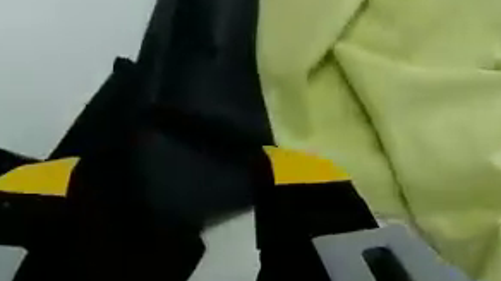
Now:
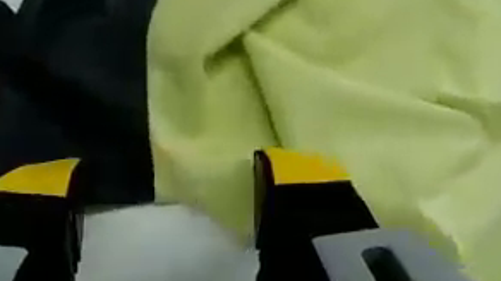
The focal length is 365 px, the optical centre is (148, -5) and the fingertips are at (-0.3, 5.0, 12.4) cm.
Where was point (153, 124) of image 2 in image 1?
[276, 135]
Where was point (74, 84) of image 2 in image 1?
[214, 122]
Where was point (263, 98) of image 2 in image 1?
[357, 96]
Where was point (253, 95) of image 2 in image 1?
[348, 95]
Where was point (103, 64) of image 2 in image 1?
[231, 99]
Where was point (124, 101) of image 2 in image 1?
[258, 127]
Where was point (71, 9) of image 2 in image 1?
[187, 55]
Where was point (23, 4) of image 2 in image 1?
[142, 58]
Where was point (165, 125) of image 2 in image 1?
[285, 134]
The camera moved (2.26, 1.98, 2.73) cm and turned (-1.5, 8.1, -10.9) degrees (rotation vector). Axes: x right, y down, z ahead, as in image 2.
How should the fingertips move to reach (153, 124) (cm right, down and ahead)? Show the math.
Match in image 1: (276, 135)
Lens distortion: too large to triangulate
Estimated depth ~ 13.3 cm
Right of the camera ~ 0.2 cm
Down from the camera ~ 4.9 cm
From the fingertips = (right, down, depth) - fingertips = (0.2, 4.9, 13.3) - (-0.3, 5.0, 12.4) = (0.5, -0.1, 0.9) cm
Between the fingers? maybe
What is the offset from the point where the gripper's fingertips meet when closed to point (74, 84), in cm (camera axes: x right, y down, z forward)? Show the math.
Match in image 1: (214, 122)
Lens distortion: too large to triangulate
Estimated depth ~ 13.5 cm
Right of the camera = (x - centre x) * depth / focal length = (74 - 148) * 13.5 / 365 = -2.7 cm
Down from the camera = (y - centre y) * depth / focal length = (84 - (-5)) * 13.5 / 365 = 3.3 cm
From the fingertips = (right, down, depth) - fingertips = (-2.7, 3.3, 13.5) - (-0.3, 5.0, 12.4) = (-2.4, -1.7, 1.1) cm
Between the fingers? maybe
